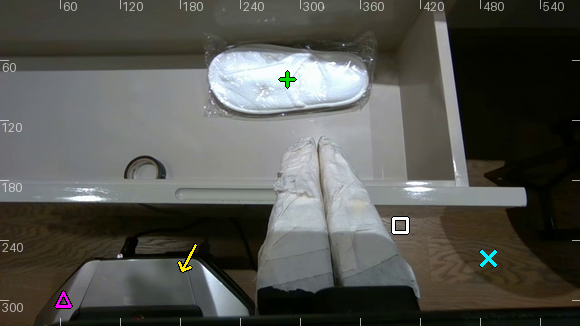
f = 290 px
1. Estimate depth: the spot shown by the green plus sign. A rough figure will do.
50 cm
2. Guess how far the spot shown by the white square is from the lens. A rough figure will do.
85 cm
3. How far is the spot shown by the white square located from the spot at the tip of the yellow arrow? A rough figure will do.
59 cm
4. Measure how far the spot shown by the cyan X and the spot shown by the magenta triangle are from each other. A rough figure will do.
104 cm
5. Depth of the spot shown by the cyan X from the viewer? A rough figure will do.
84 cm
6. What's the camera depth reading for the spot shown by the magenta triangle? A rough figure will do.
58 cm
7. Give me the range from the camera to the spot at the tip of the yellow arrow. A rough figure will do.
59 cm
